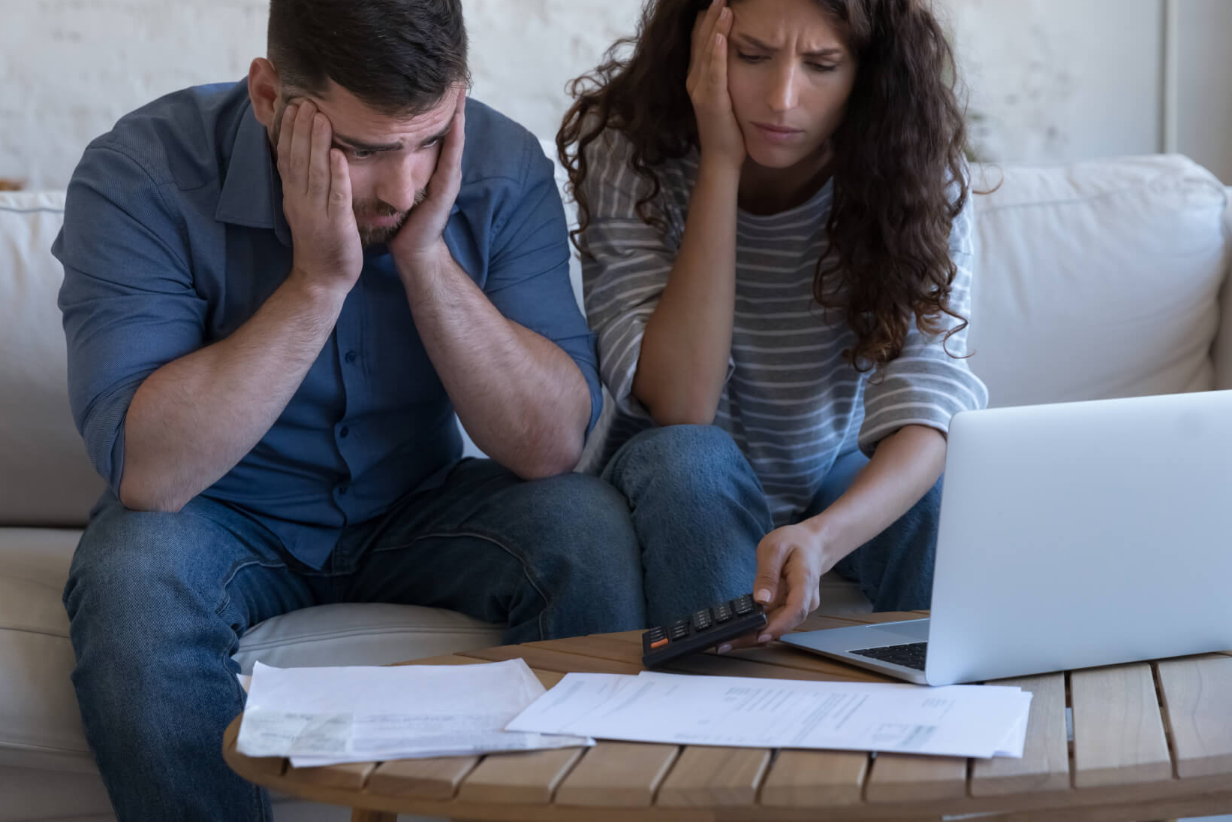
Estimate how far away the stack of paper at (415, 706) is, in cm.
286.8
